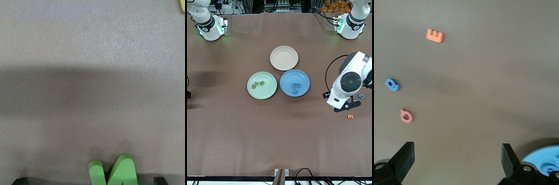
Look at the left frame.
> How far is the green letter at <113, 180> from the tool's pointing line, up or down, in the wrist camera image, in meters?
up by 0.013
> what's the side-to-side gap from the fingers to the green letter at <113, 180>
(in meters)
right by 0.016
